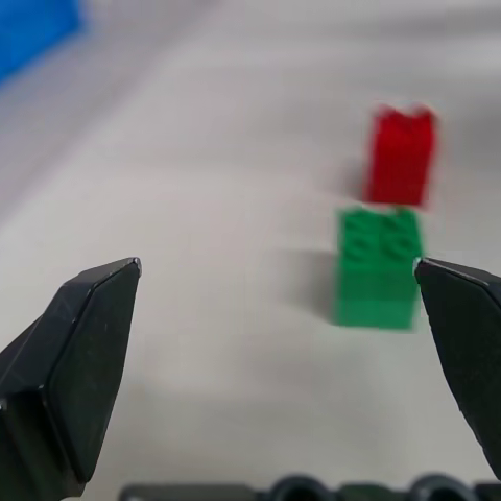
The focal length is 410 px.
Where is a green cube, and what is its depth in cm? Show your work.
Position in the image: (378, 244)
Endpoints: (376, 325), (382, 213)
Size in pixels = √((382 − 376)² + (325 − 213)²) = 112 px
Actual size ≈ 4.6 cm
Depth = focal length × actual size / size in pixels = 410 × 4.6 / 112 = 16.8 cm
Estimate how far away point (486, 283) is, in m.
0.078
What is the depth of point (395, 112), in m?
0.213
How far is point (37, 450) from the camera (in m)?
0.062
